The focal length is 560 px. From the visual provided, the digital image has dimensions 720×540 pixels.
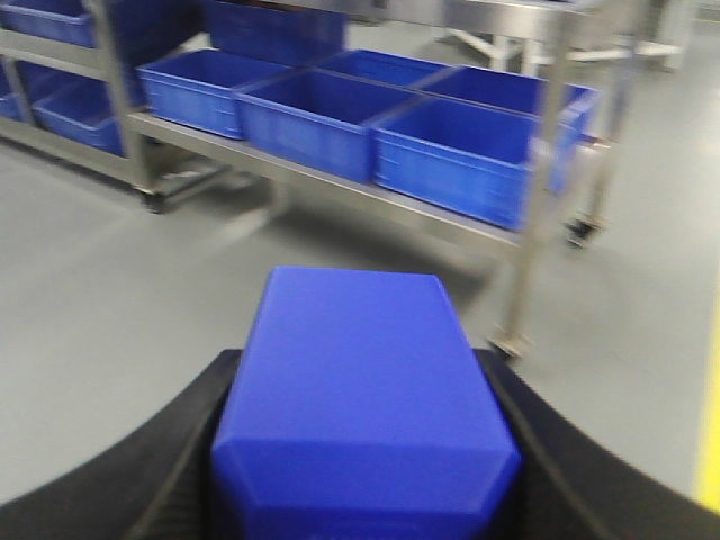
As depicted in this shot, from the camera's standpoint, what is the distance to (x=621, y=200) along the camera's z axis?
225.0 cm

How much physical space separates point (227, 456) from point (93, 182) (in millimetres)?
2526

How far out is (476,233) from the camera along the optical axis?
1.31 metres

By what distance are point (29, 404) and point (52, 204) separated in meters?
1.07

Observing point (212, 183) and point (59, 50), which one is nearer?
point (59, 50)

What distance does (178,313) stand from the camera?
1659 mm

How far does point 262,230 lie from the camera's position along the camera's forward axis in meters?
2.05

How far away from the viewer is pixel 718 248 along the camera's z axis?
1965 millimetres

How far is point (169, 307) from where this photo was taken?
1678mm

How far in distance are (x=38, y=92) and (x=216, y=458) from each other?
2735mm

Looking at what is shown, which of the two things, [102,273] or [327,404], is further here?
[102,273]

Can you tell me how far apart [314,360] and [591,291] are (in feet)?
5.90

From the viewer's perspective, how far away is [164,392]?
4.577 ft

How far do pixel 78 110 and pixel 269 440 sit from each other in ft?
8.73

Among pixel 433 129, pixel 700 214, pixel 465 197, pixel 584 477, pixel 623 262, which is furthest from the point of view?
pixel 700 214

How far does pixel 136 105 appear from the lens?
6.479 feet

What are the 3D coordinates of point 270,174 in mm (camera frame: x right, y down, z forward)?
(-258, -225, 1621)

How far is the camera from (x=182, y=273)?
1.82 m

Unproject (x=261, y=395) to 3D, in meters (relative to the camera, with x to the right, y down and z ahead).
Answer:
(-0.017, 0.025, 0.096)

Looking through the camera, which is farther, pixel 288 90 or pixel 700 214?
pixel 700 214

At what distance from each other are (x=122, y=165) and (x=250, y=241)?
629 millimetres

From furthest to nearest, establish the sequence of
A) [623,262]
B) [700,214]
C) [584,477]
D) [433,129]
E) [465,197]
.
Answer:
1. [700,214]
2. [623,262]
3. [433,129]
4. [465,197]
5. [584,477]

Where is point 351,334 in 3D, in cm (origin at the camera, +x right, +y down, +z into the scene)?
(-0.2, 1.7, 11.5)
